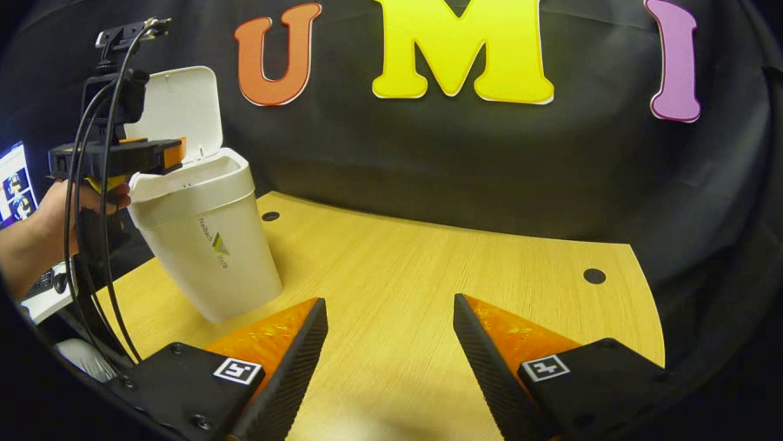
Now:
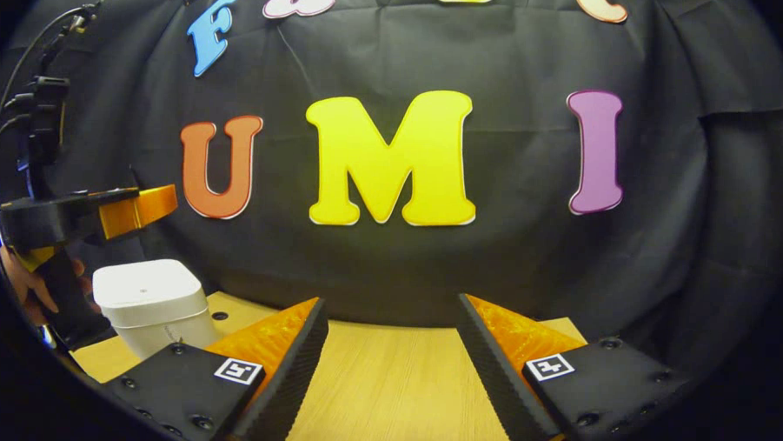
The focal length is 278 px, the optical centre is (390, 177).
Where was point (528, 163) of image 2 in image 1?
[606, 52]
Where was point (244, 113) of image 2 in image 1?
[302, 2]
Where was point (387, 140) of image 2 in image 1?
[457, 13]
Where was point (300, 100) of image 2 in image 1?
out of view
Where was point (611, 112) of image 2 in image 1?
[687, 26]
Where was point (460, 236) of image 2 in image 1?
[535, 118]
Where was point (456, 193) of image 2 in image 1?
[534, 69]
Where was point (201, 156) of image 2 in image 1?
[256, 48]
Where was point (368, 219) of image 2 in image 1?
[437, 92]
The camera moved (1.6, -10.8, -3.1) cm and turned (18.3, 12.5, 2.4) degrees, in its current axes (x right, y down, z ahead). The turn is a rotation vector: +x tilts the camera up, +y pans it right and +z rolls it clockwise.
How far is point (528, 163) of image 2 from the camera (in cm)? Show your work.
Match in image 1: (606, 52)
Lens distortion: too large to triangulate
Depth: about 51.1 cm
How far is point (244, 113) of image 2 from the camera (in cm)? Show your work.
Match in image 1: (302, 2)
Lens distortion: too large to triangulate
Depth: about 62.2 cm
